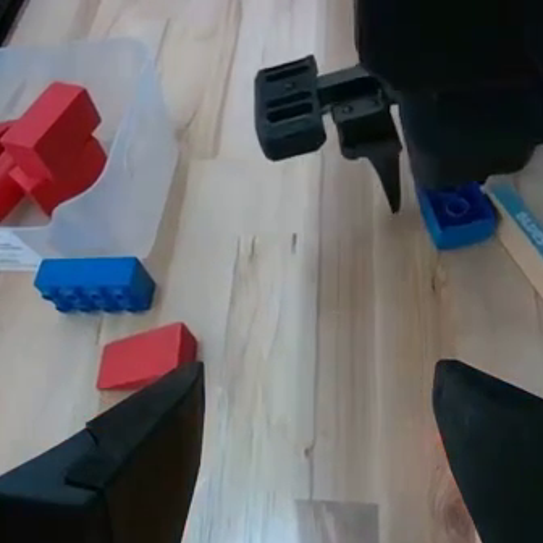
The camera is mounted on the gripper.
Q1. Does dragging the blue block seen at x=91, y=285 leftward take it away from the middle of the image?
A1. yes

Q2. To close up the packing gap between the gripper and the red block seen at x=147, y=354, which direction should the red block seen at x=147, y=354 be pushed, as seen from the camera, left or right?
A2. right

